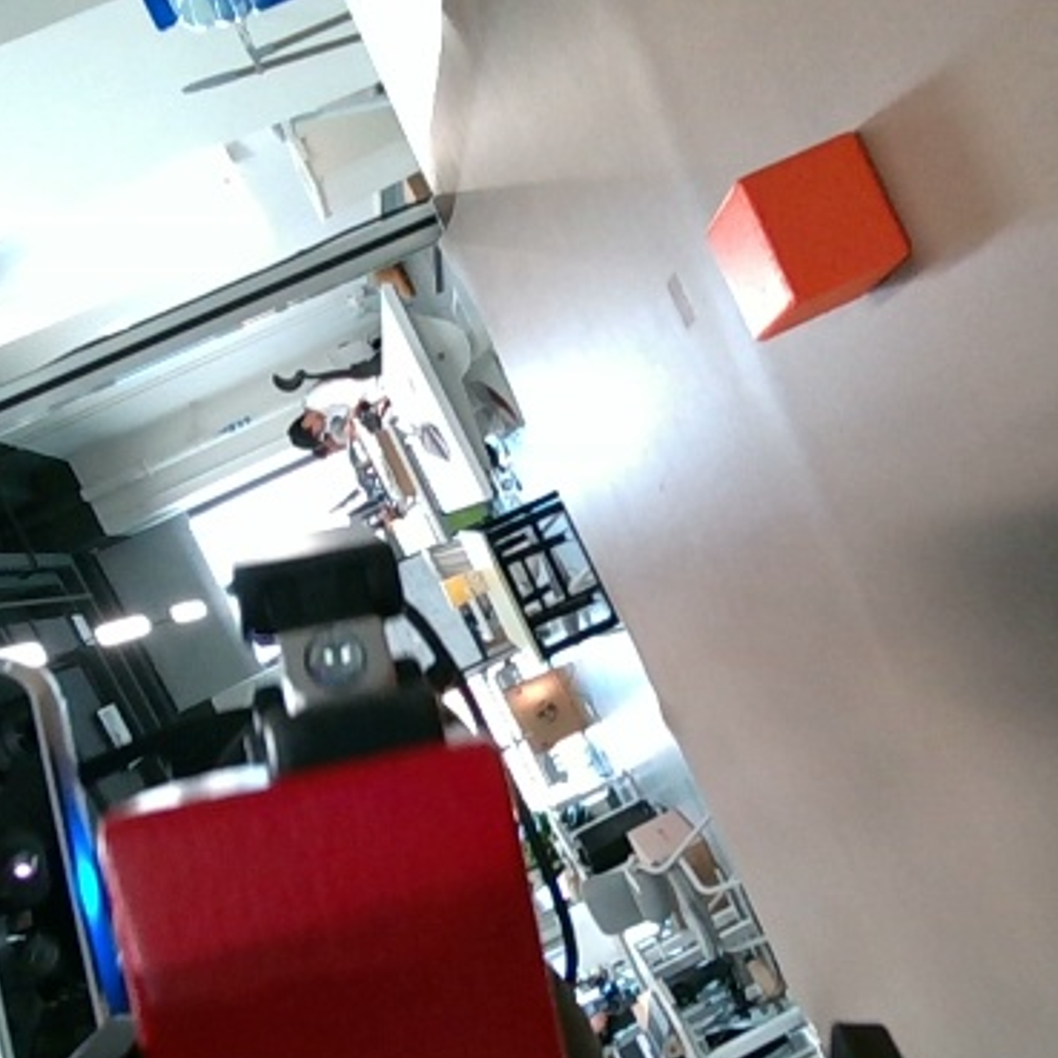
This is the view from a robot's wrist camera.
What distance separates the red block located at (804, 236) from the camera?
0.383 metres
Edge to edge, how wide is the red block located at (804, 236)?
0.063 metres
